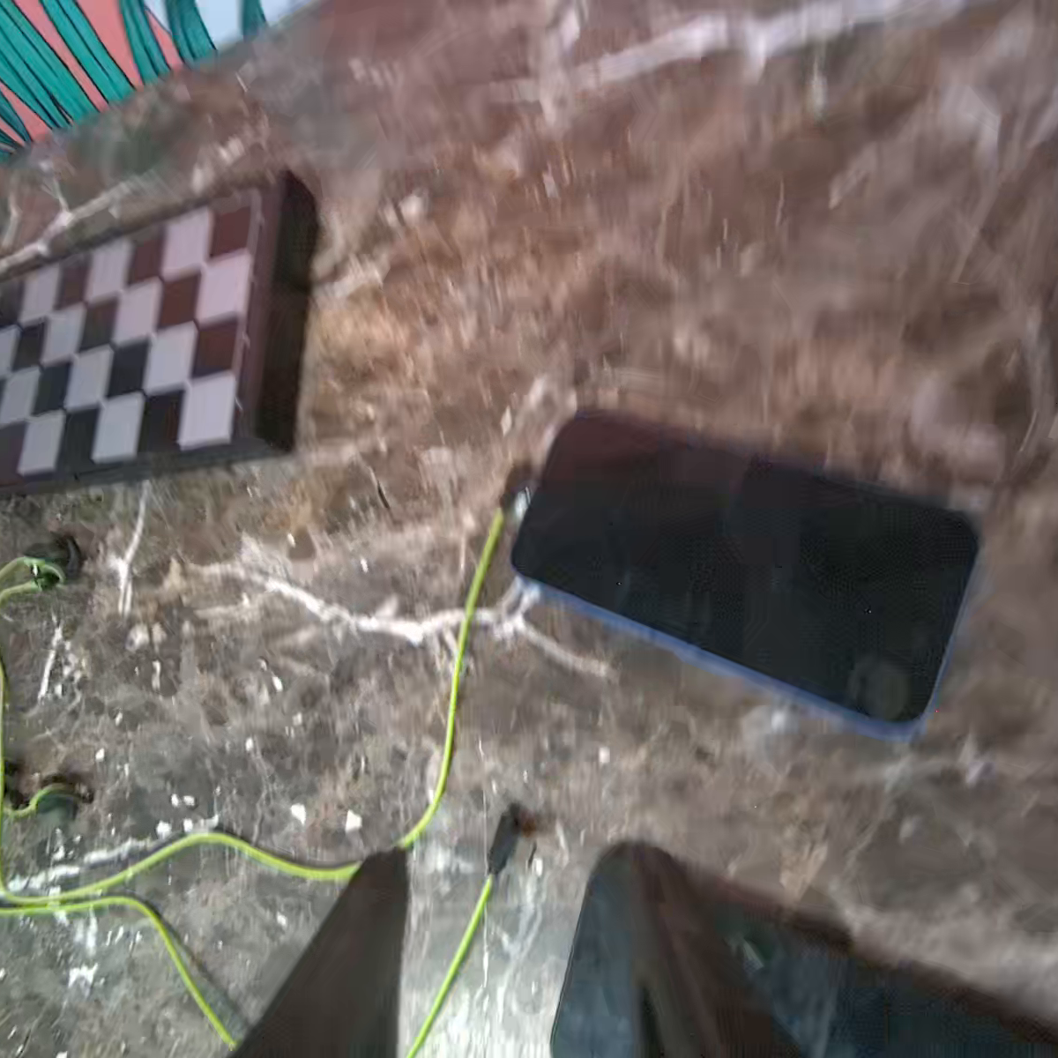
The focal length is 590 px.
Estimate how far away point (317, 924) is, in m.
0.244
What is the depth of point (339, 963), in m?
0.069
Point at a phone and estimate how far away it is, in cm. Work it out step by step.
Pixel: (791, 575)
Opposite edges: (709, 663), (779, 460)
Size in pixels = sqrt((779 - 709)^2 + (663 - 460)^2) = 215 px
True size: about 7.0 cm
Depth = focal length * true size / size in pixels = 590 * 7.0 / 215 = 19.2 cm
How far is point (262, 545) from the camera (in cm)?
29.9
